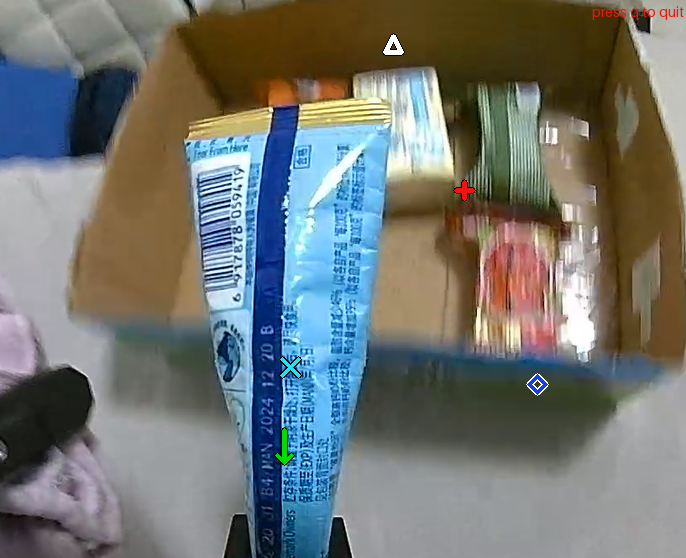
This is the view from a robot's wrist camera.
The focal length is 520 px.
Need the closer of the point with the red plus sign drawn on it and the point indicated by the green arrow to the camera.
the point indicated by the green arrow
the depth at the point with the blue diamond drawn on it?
327 mm
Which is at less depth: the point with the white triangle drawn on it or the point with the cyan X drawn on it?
the point with the cyan X drawn on it
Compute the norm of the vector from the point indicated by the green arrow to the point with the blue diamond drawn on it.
280 mm
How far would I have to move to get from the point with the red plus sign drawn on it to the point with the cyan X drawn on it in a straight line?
316 mm
